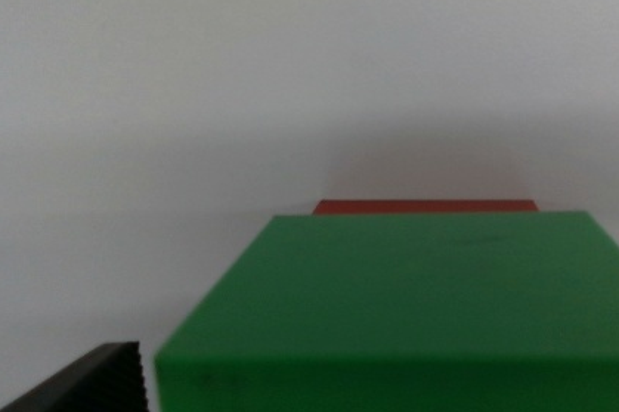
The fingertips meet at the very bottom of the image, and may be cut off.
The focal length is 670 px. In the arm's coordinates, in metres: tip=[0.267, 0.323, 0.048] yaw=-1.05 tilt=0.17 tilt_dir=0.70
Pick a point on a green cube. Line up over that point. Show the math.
Green cube: pixel (409, 346)
Where the gripper would land: (404, 309)
Offset right in the image ≈ 0.000 m
Offset up in the image ≈ 0.024 m, after correcting for the viewing angle (in raw pixels, the point is below the landing spot)
Image right, in the arm's axes = (cos(yaw), sin(yaw)) = (cos(-1.05), sin(-1.05)) = (0.498, -0.867)
Image up, in the arm's axes = (-sin(yaw), cos(yaw)) = (0.867, 0.498)
Move = offset right × image right + offset up × image up = 0.000 × (0.498, -0.867) + 0.024 × (0.867, 0.498) = (0.021, 0.012) m
Target = tip + move = (0.267, 0.323) + (0.021, 0.012) = (0.288, 0.335) m
Distance to move = √(0.021² + 0.012²) = 0.024 m
Lined up before moving (within 0.02 m)? 0.024 ≥ 0.02, so no
